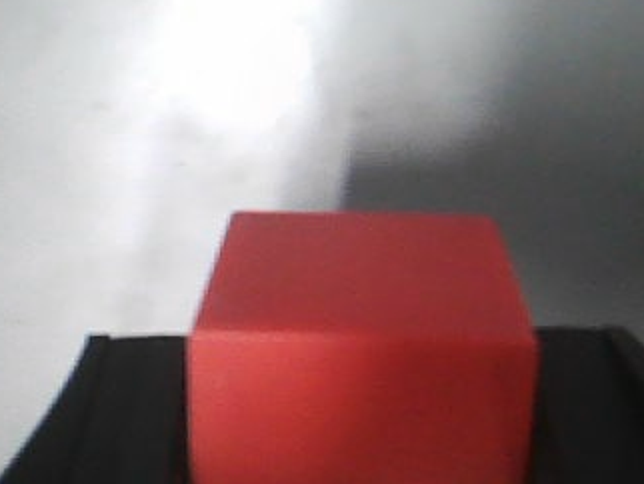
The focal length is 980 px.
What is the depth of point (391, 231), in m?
0.126
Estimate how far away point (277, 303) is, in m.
0.105
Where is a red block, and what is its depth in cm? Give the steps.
Pixel: (363, 355)
Endpoints: (191, 413), (531, 420)
Apparent size = √((531 - 191)² + (420 - 413)²) = 340 px
Actual size ≈ 3.5 cm
Distance from the camera = focal length · actual size / apparent size = 980 · 3.5 / 340 = 10.1 cm
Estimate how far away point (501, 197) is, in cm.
19.5
